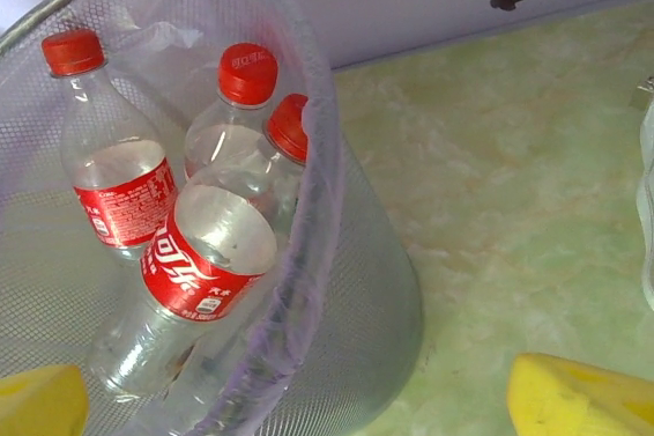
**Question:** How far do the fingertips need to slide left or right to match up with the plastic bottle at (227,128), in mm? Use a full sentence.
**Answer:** To be in line with the plastic bottle at (227,128), the fingertips should slide 35 mm to the left.

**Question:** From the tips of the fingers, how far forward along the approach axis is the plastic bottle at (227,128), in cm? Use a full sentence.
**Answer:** The remaining forward travel before the fingers are even with the plastic bottle at (227,128) is 16.9 cm.

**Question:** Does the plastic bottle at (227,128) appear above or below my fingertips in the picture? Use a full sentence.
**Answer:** In the picture, the plastic bottle at (227,128) is above the fingertips.

